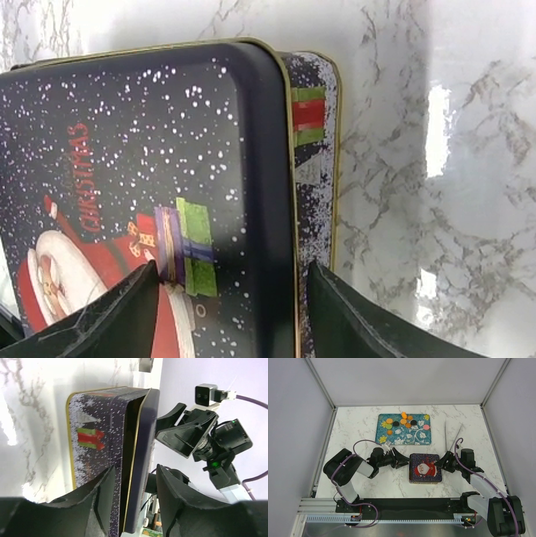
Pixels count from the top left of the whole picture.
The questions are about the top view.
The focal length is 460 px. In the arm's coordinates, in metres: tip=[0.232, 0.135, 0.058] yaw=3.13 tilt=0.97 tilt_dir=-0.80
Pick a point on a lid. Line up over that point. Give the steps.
Lid: at (123, 142)
Where the gripper would land: (230, 275)
Gap right in the picture: about -0.030 m
Gap up in the picture: about 0.043 m
Picture right, in the arm's axes = (cos(yaw), sin(yaw)) = (cos(3.13), sin(3.13)) = (-1.000, 0.012)
Picture up, in the arm's axes = (-sin(yaw), cos(yaw)) = (-0.012, -1.000)
Move = gap right * picture right + gap up * picture up = -0.030 * (-1.000, 0.012) + 0.043 * (-0.012, -1.000) = (0.029, -0.043) m
Goal = tip + move = (0.232, 0.135) + (0.029, -0.043) = (0.261, 0.092) m
Length of the move = sqrt(0.029^2 + (-0.043)^2) = 0.052 m
Lined up already (within 0.02 m)? 0.052 >= 0.02, so no
